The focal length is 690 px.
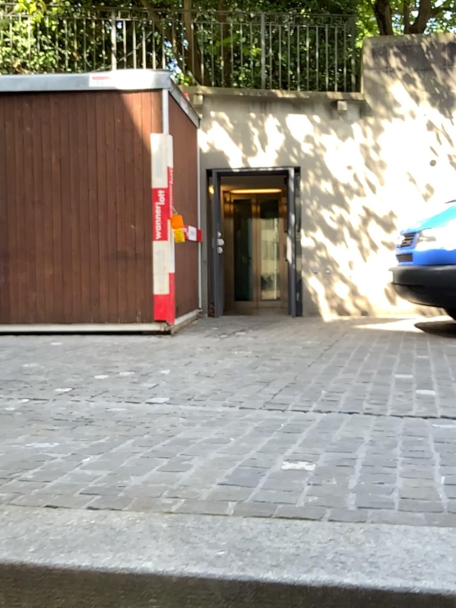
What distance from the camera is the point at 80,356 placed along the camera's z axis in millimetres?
4919

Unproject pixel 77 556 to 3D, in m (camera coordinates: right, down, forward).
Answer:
(-0.30, 0.50, 1.40)

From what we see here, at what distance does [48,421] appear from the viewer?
2.79 meters

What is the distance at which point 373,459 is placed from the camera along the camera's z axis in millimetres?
2099

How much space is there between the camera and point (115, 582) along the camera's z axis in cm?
133

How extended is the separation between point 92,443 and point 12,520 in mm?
779

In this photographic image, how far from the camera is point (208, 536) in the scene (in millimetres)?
1449

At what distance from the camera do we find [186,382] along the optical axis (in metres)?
3.79

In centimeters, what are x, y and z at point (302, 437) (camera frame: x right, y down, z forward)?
(26, 47, 245)

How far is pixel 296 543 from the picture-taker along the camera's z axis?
140 centimetres

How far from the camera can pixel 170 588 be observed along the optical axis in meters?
1.31

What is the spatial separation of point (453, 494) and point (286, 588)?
2.07 feet

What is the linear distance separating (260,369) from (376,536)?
284 centimetres

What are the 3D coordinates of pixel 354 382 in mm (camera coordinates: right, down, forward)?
(697, 436, 3827)

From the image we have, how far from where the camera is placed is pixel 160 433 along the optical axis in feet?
8.25
